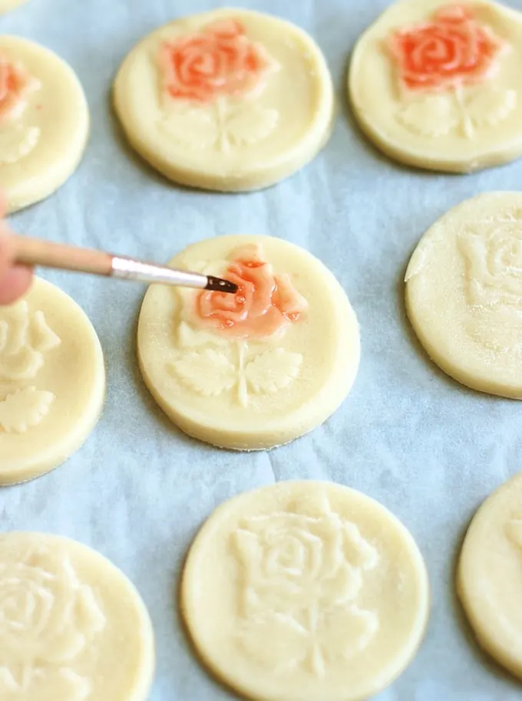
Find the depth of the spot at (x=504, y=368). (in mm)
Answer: The spot at (x=504, y=368) sits about 372 mm away.
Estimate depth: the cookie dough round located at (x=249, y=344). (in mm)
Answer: Its depth is about 373 mm.
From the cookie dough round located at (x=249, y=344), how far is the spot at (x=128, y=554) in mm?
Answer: Somewhere around 68 mm.
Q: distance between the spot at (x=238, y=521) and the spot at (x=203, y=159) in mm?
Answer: ~117 mm
